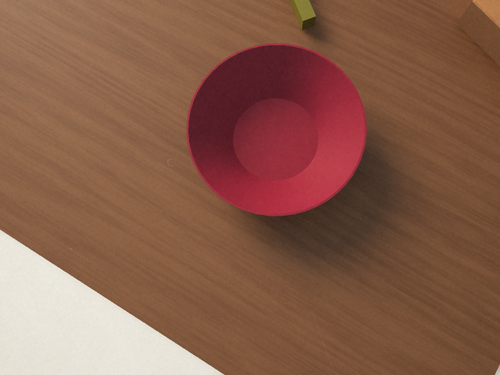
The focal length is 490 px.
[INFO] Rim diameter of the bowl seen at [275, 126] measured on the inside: 3.7 inches
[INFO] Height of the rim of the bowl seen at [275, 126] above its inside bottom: 0.9 inches
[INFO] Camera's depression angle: 79 deg
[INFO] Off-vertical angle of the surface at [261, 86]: 46 deg
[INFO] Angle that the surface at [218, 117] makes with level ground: 45 deg
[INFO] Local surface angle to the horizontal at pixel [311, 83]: 45 deg
